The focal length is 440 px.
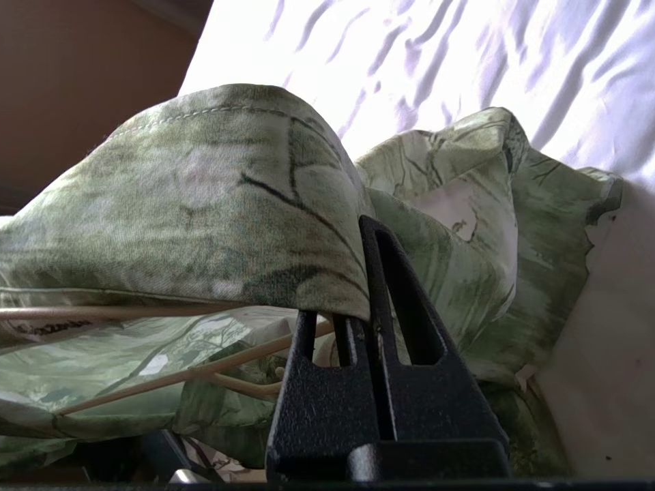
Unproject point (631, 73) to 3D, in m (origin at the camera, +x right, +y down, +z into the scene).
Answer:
(0.207, -0.117, 0.301)

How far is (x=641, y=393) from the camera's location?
268mm

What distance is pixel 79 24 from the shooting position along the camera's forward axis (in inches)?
52.58

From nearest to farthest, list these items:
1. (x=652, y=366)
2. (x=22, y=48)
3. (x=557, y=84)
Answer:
(x=652, y=366)
(x=557, y=84)
(x=22, y=48)

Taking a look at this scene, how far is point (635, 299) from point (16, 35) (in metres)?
1.620

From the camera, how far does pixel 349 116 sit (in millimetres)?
479

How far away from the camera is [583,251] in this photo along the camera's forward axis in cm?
29.9

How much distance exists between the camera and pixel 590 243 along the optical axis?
29.9 centimetres

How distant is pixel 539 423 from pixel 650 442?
0.062m

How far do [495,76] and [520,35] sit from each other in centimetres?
3.6

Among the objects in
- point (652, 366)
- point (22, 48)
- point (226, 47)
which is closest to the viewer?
point (652, 366)

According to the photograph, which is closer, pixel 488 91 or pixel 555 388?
pixel 555 388

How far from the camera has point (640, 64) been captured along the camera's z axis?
29.8 centimetres

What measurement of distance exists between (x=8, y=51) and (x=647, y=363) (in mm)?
1647

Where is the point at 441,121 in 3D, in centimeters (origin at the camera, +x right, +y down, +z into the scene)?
(10.6, -11.6, 41.2)

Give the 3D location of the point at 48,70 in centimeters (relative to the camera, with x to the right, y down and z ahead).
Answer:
(-87.2, -54.6, 134.4)

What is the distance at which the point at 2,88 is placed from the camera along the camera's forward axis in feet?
4.269

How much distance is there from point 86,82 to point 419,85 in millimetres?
1376

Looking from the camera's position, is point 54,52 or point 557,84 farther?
point 54,52

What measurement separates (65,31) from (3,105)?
29.8 centimetres

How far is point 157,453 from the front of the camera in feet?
1.898

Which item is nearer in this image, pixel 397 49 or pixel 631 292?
pixel 631 292

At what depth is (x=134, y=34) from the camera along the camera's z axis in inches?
56.40
